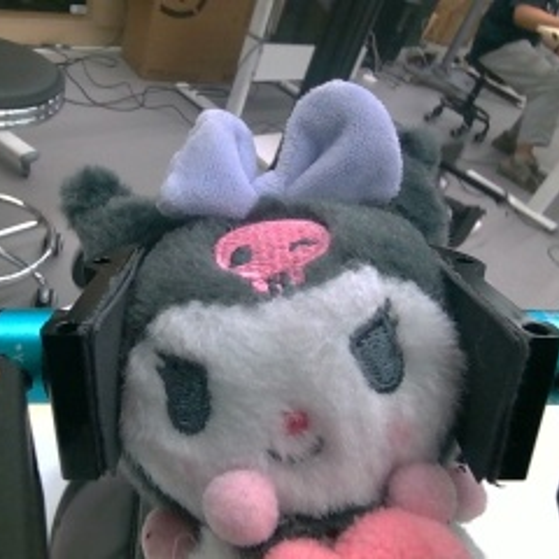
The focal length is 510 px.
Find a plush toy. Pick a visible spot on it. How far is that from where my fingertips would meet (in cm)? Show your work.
Where the fingertips would meet: at (276, 312), depth ≈ 11.4 cm
Plush toy: at (292, 366), depth ≈ 7.9 cm
Forward = object depth - fingertip depth = 7.9 - 11.4 = -3.5 cm
Right of the fingertips ≈ 0.0 cm
Down from the fingertips ≈ 0.6 cm
Straight-line distance = √(forward² + right² + down²) = √((-3.5)² + 0.0² + 0.6²) = 3.6 cm
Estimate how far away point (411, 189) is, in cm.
11.2
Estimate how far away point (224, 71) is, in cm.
259.4
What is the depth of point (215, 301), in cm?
8.4
